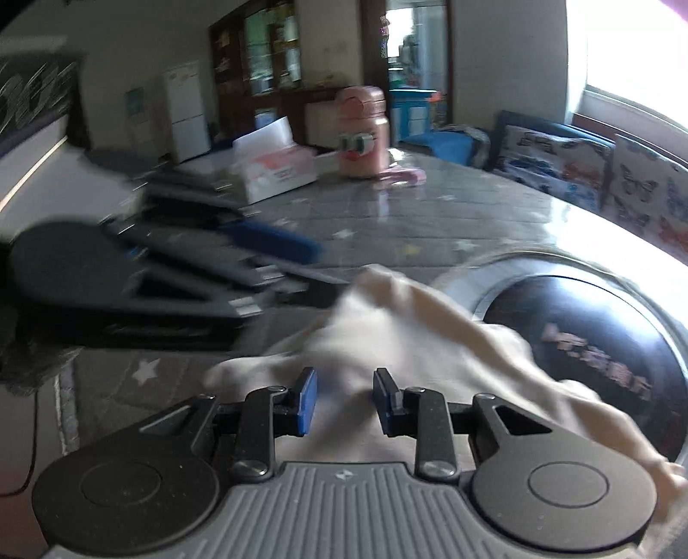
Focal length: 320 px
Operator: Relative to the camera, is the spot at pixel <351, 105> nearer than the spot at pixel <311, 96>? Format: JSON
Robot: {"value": true}
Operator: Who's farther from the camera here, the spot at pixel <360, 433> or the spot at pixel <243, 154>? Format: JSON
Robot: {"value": "spot at pixel <243, 154>"}
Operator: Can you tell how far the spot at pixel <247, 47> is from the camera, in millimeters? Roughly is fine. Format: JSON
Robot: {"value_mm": 3099}
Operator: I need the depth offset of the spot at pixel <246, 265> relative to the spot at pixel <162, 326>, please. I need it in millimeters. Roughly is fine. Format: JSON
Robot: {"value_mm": 38}
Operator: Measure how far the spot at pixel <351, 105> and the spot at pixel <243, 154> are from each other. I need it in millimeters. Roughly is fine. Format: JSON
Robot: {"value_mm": 174}
